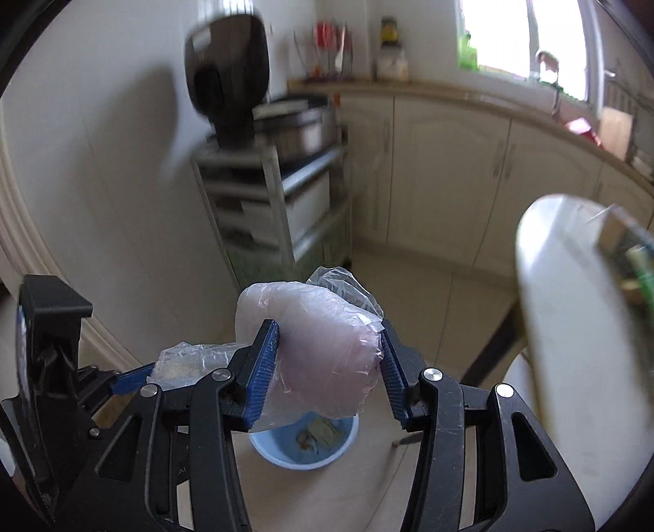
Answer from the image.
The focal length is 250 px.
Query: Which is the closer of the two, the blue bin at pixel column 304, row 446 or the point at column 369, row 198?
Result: The blue bin at pixel column 304, row 446.
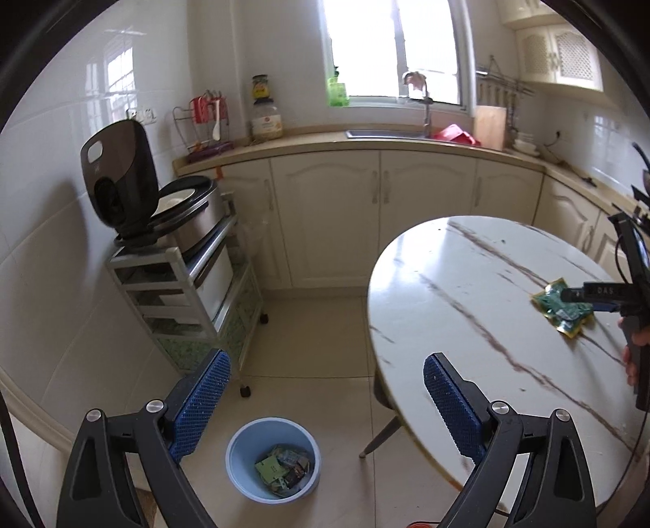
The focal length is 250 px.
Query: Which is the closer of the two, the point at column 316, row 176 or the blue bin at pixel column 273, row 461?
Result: The blue bin at pixel column 273, row 461.
